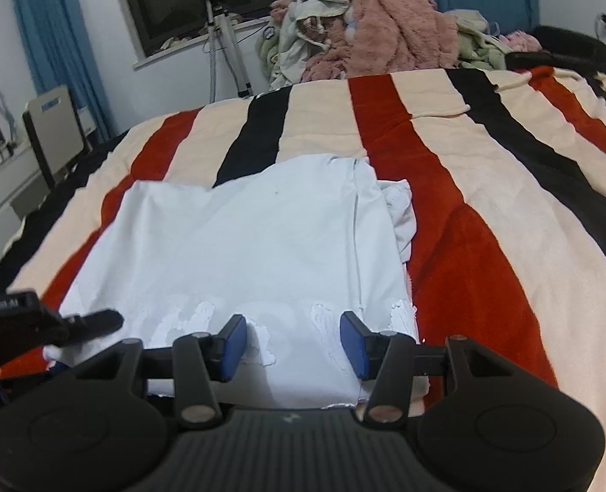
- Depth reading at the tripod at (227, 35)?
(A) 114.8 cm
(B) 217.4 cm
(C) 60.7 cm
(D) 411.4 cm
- A
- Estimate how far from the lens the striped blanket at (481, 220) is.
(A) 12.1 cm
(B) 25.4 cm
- B
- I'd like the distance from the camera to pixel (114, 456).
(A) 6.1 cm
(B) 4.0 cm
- B
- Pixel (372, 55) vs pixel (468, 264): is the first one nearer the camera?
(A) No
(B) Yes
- A
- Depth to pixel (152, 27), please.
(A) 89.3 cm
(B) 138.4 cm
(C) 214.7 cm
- B
